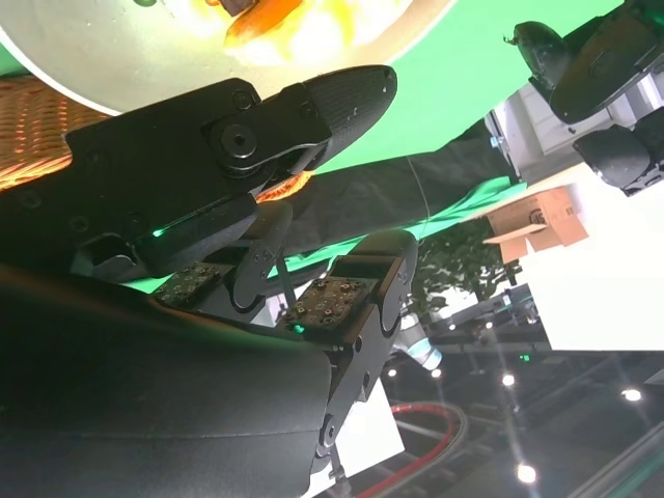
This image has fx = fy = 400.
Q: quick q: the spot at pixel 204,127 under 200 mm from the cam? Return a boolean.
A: True
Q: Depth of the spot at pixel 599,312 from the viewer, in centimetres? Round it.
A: 239 cm.
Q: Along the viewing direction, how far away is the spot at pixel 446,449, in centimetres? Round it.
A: 443 cm.
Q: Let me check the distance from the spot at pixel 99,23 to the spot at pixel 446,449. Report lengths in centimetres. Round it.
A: 502 cm.
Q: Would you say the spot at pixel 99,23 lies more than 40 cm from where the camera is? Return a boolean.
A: False
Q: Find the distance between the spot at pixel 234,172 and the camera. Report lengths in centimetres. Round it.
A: 8 cm.
